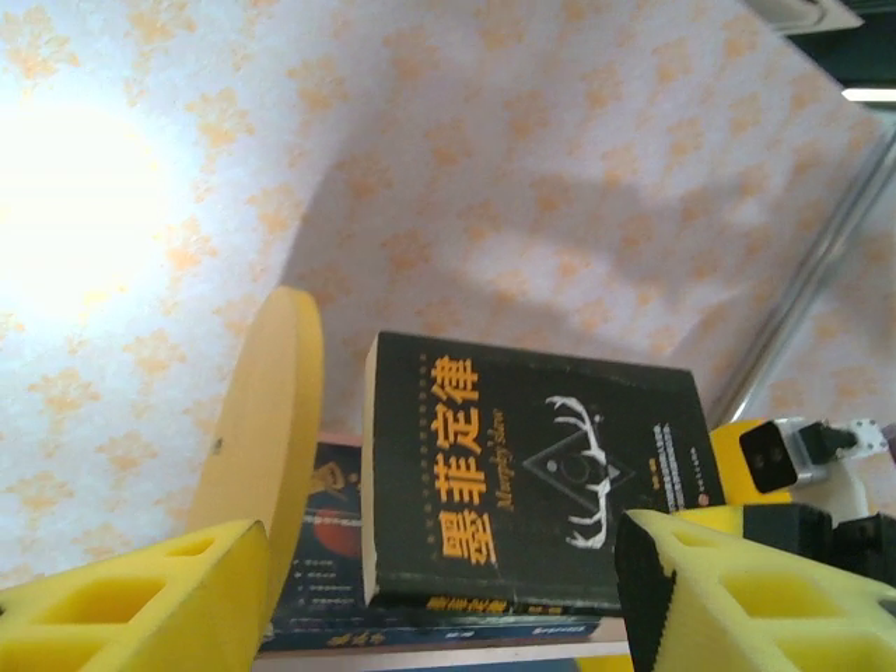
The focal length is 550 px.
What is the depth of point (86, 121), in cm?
45.9
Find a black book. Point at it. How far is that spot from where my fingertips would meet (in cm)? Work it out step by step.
Where the fingertips would meet: at (448, 541), depth ~ 9.4 cm
Black book: at (532, 483), depth ~ 29.2 cm
Forward = object depth - fingertip depth = 29.2 - 9.4 = 19.8 cm
Right of the fingertips ~ 4.7 cm
Down from the fingertips ~ 4.3 cm
Distance = sqrt(forward**2 + right**2 + down**2) = sqrt(19.8**2 + 4.7**2 + 4.3**2) = 20.8 cm
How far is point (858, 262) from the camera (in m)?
0.80
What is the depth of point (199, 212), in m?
0.52
